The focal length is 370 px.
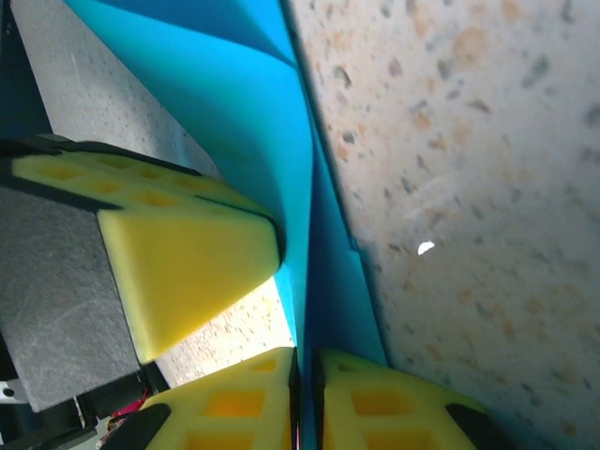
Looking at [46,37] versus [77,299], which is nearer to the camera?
[77,299]

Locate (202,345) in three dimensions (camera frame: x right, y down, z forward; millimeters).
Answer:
(-56, 66, 207)

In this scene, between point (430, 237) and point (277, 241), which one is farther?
point (277, 241)

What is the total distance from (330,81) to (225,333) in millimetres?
129

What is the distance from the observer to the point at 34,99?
1.728ft

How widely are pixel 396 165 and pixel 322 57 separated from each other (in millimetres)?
25

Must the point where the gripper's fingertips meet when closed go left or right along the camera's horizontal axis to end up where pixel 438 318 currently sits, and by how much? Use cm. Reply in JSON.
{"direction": "right", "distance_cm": 2.3}

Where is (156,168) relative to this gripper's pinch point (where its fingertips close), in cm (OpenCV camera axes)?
(-4.4, -5.2, 1.5)

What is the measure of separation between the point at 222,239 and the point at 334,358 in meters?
0.04

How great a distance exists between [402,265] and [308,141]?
3.0cm

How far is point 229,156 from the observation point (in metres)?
0.10

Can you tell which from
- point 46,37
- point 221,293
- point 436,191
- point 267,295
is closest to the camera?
point 436,191

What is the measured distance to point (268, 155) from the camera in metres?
0.09

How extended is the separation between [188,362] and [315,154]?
0.22m

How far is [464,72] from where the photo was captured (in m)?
0.05

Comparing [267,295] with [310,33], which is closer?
[310,33]

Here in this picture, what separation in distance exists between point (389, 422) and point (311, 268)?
0.119 feet

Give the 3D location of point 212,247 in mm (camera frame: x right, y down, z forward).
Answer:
(-20, 4, 82)

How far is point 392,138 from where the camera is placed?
0.06 metres

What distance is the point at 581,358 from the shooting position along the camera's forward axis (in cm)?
4.7

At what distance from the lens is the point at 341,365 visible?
0.256 ft

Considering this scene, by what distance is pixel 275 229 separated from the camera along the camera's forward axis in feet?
0.30

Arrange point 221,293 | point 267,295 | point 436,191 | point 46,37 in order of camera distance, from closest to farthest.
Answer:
point 436,191 → point 221,293 → point 267,295 → point 46,37

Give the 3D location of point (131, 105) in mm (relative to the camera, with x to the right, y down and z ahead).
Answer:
(-81, -59, 173)

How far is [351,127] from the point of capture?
67 mm

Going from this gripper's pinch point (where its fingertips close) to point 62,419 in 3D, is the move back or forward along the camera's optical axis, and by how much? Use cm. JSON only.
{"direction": "forward", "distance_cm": 26.7}

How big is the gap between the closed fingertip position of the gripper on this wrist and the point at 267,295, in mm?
30
